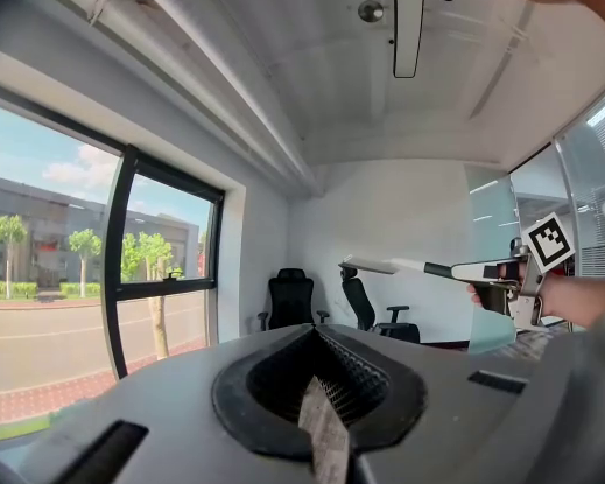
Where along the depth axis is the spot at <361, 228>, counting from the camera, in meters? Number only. 2.195
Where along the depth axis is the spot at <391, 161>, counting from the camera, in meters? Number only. 2.138
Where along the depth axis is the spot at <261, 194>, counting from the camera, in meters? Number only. 1.867
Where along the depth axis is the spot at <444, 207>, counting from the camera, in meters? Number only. 1.836
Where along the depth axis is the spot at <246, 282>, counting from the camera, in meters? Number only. 1.634
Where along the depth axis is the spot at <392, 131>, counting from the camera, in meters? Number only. 2.190
